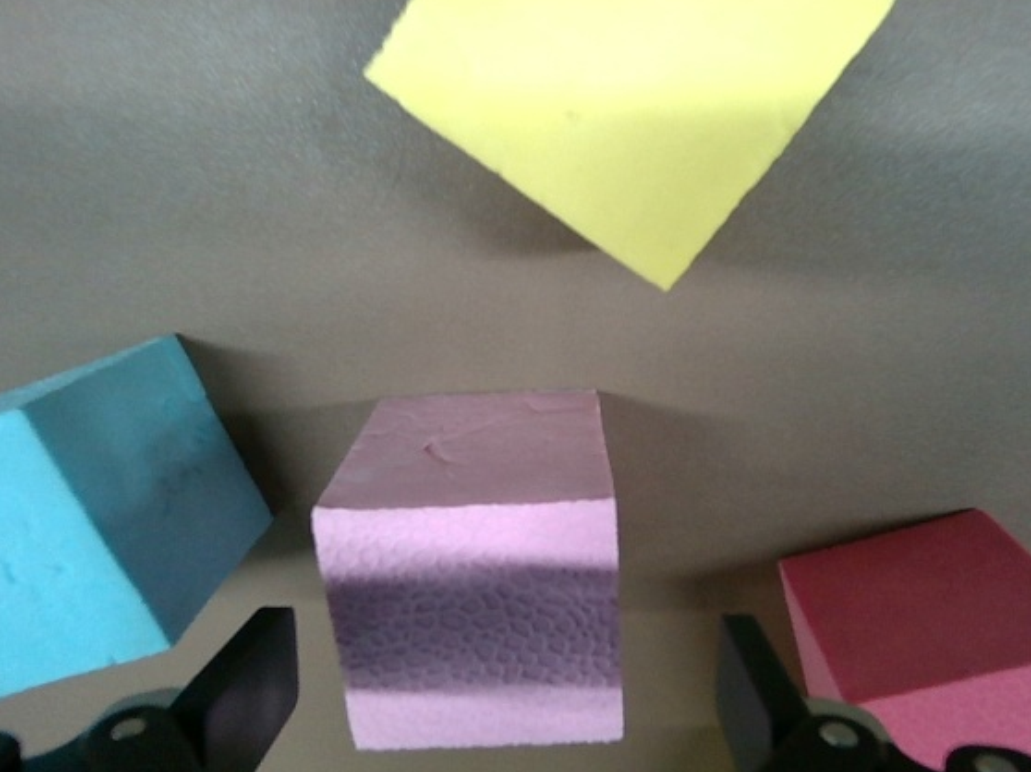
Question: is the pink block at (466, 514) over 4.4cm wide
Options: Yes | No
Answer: Yes

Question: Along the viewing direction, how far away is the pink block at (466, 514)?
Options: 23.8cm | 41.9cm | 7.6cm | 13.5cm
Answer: 13.5cm

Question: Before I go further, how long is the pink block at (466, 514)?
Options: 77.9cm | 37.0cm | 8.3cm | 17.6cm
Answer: 8.3cm

